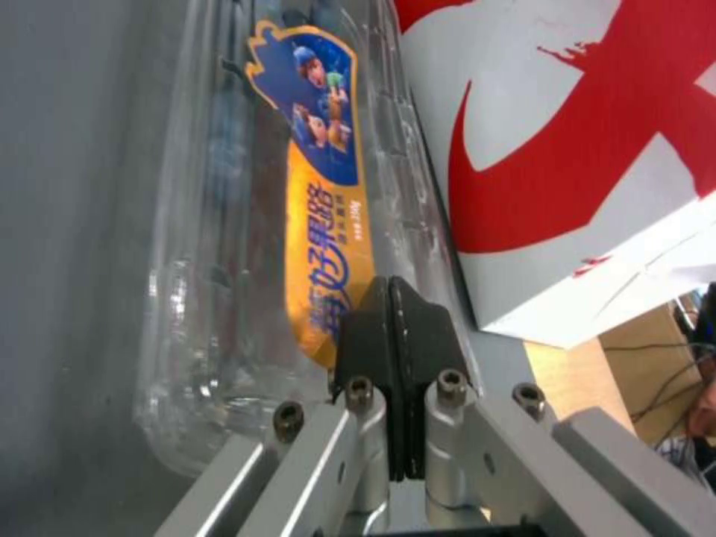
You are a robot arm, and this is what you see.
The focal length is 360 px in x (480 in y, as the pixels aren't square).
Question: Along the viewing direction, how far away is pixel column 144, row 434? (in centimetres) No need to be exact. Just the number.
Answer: 10

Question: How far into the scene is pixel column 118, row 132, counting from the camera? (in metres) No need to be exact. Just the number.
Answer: 0.12

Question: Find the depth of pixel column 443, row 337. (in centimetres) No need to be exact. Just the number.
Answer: 12

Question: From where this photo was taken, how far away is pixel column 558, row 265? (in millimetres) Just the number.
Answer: 218

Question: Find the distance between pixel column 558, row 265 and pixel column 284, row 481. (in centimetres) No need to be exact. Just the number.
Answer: 20

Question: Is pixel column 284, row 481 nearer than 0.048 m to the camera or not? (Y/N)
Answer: N.

